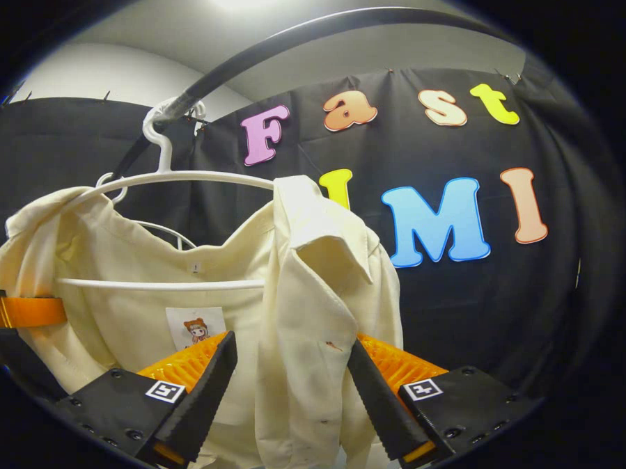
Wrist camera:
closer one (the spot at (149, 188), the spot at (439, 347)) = the spot at (439, 347)
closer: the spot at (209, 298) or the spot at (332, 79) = the spot at (209, 298)
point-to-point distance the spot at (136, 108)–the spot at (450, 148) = 163.1 cm
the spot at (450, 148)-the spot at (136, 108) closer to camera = the spot at (450, 148)
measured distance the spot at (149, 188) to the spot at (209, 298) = 119.7 cm
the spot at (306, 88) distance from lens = 87.5 cm
